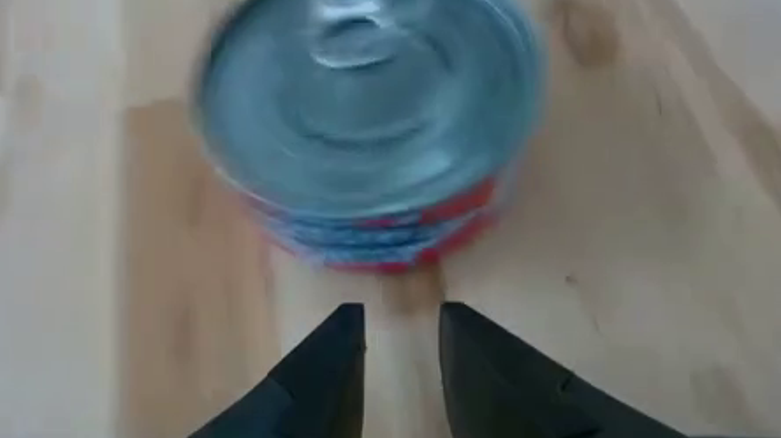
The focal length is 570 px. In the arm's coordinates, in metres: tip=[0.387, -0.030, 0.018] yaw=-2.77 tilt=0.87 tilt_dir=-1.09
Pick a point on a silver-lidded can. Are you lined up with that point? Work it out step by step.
Silver-lidded can: pixel (370, 87)
Going straight down, the gripper lands at: (415, 374)
Offset right in the picture ≈ -0.008 m
Offset up in the picture ≈ 0.074 m
Picture right, in the arm's axes = (cos(yaw), sin(yaw)) = (cos(-2.77), sin(-2.77)) = (-0.932, -0.363)
Picture up, in the arm's axes = (-sin(yaw), cos(yaw)) = (0.363, -0.932)
Move = offset right * picture right + offset up * picture up = -0.008 * (-0.932, -0.363) + 0.074 * (0.363, -0.932) = (0.034, -0.066) m
Goal = tip + move = (0.387, -0.030) + (0.034, -0.066) = (0.421, -0.096) m
Length of the move = sqrt(0.034^2 + (-0.066)^2) = 0.074 m
Lined up (within 0.02 m)? 0.074 >= 0.02, so no
